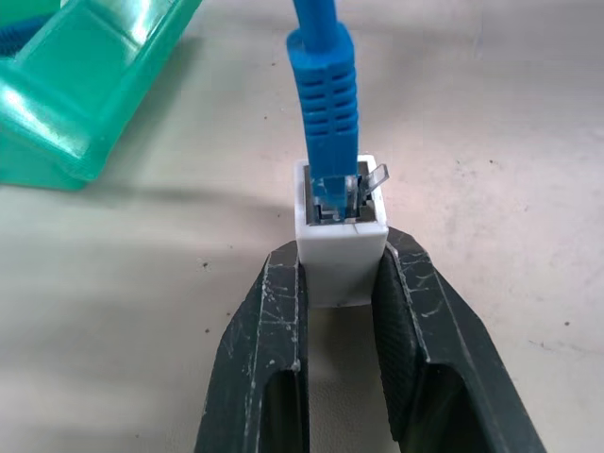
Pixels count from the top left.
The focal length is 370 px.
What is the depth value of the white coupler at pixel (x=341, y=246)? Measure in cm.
It's about 7.6 cm away.
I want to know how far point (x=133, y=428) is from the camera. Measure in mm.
Approximately 84 mm.
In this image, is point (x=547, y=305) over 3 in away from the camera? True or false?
true
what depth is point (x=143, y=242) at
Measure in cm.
11.0 cm.
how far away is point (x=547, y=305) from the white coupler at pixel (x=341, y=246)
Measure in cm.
Roughly 6.0 cm in a straight line.
